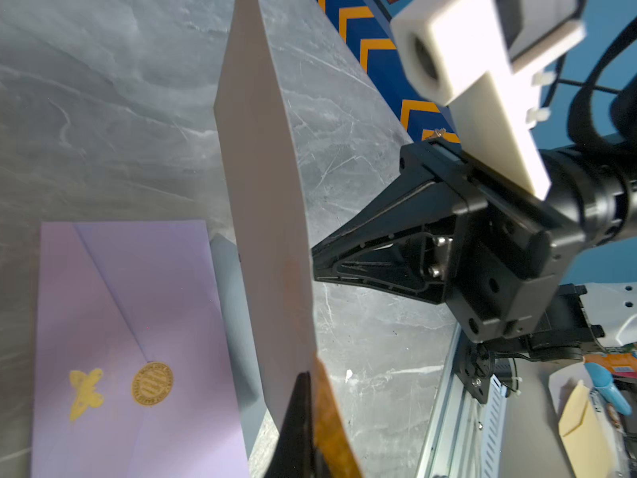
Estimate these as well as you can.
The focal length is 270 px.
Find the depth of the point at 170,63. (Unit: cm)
29.1

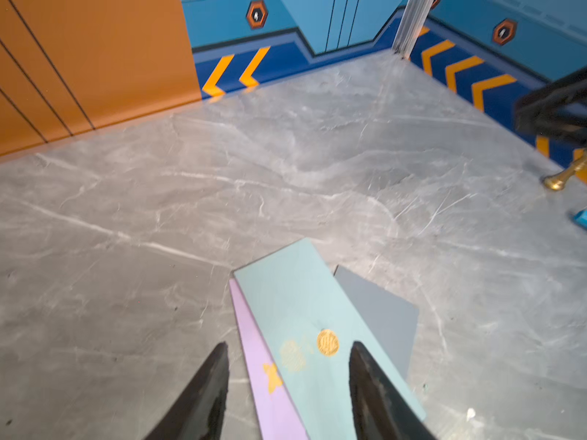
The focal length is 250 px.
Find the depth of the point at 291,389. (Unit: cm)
24.8

